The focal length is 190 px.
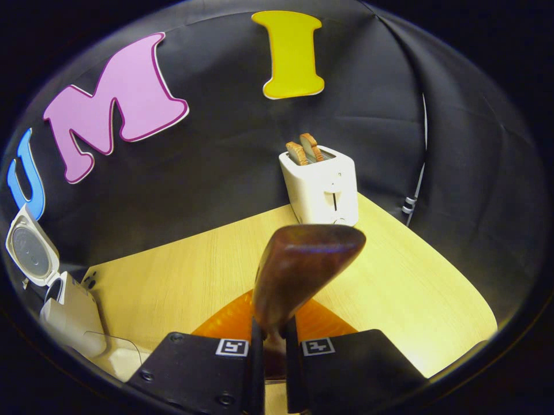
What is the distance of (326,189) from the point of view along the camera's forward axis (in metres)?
0.312

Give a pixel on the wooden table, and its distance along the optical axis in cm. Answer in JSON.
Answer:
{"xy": [185, 283], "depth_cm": 33.9}

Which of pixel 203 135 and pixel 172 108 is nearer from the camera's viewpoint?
pixel 172 108

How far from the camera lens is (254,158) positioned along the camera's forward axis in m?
0.418

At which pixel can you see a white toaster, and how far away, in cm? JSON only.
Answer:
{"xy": [321, 187], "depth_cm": 31.2}

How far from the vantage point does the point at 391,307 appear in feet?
0.665

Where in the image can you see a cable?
(416, 190)

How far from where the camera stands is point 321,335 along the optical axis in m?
0.074

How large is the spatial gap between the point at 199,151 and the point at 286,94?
0.242m

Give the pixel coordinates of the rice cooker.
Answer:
(70, 313)

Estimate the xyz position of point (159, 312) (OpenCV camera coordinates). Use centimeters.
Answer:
(-24.3, 25.0, 26.8)

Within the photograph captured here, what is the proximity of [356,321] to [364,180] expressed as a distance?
44.4cm

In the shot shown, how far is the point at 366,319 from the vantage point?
20.1cm

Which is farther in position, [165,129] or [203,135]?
[203,135]

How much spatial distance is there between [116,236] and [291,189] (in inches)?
20.51

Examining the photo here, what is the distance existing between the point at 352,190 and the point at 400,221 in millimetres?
449

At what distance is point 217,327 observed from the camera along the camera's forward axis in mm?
79

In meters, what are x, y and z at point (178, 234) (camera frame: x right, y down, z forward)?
(-0.279, 0.085, 0.468)

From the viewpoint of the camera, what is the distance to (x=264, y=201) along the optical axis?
50.3cm

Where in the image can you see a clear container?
(119,353)

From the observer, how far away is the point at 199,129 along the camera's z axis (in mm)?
323

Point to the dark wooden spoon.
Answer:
(303, 268)
